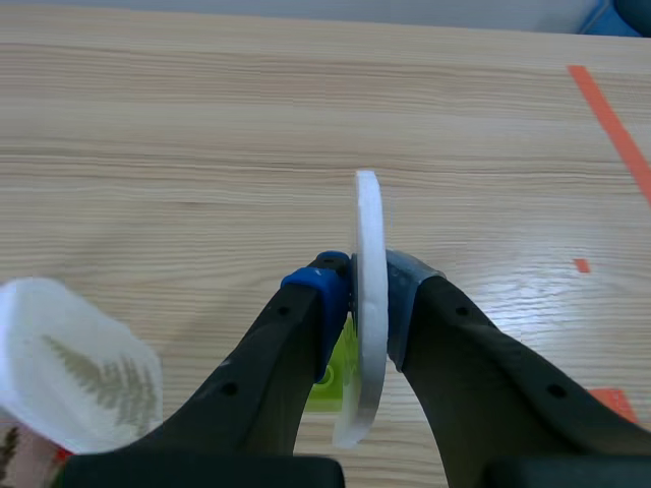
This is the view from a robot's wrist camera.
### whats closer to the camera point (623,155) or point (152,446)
Point (152,446).

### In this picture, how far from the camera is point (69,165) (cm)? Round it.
Around 28 centimetres.

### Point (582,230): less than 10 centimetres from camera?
Nope.

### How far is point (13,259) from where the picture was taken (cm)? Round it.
Around 24 centimetres.

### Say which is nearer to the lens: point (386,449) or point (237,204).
Point (386,449).

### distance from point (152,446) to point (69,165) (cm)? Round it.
Around 28 centimetres.

